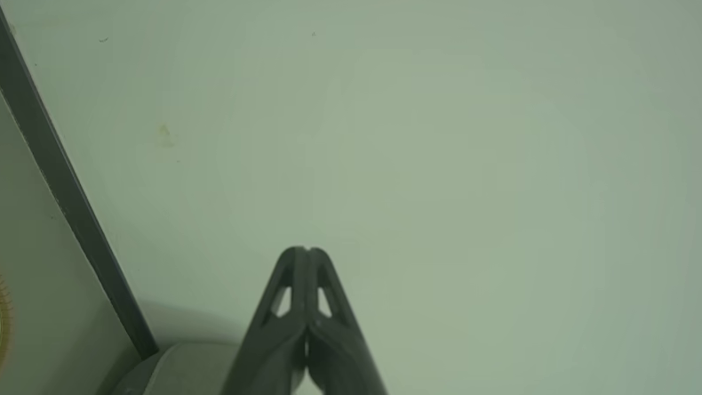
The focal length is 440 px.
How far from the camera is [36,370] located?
54.3 centimetres

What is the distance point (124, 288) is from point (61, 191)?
18.8cm

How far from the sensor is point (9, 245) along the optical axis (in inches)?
20.57

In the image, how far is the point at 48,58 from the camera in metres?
0.505

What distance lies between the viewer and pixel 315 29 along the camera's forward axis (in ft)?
1.503

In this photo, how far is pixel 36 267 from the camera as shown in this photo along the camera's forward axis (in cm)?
55.4

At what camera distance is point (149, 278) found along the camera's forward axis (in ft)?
2.157

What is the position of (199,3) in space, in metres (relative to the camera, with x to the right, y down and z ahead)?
(-0.165, -0.212, 0.475)

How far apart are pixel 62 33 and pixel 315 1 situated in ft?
1.020

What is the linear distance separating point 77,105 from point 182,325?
0.379 m

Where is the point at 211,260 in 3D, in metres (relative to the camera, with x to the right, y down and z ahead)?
(-0.210, 0.094, 0.626)

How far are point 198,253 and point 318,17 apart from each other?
1.223ft

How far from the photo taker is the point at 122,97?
530mm

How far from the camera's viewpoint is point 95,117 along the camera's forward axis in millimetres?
541

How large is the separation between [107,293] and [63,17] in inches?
16.42

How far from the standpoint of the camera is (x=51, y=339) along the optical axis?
567 millimetres

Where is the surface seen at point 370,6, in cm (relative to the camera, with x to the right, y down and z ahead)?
(1.8, -18.3, 44.0)
